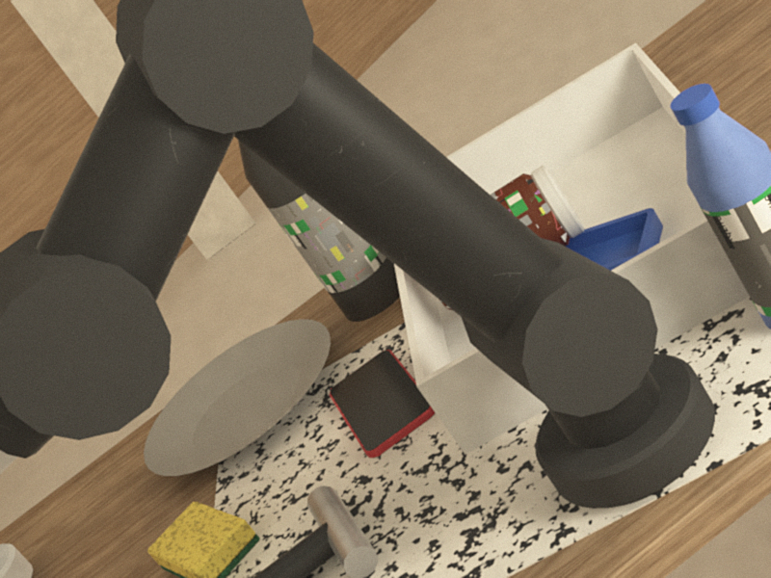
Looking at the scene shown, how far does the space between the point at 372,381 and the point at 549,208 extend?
229mm

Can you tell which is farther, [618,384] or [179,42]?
[618,384]

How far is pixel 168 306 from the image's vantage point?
420.1 cm

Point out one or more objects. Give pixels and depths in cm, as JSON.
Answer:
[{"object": "sponge", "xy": [203, 543], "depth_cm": 113.7}, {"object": "hammer", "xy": [327, 541], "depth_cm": 104.7}]

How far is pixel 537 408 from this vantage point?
41.74 inches

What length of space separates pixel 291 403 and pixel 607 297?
498 mm

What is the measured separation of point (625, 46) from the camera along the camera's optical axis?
3.820 m

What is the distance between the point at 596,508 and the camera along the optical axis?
36.37 inches

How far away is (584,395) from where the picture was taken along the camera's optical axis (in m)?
0.875

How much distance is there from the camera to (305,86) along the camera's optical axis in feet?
2.554

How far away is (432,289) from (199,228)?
11.475ft

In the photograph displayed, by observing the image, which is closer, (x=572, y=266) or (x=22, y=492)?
(x=572, y=266)

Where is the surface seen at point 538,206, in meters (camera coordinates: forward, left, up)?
(1.170, -0.132, 0.071)

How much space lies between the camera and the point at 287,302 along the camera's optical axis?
12.140ft

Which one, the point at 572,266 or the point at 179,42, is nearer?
the point at 179,42

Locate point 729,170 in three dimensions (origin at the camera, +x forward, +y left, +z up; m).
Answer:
(0.906, -0.231, 0.079)

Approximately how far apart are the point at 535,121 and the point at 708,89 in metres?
0.475

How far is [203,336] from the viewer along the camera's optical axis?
3843 mm
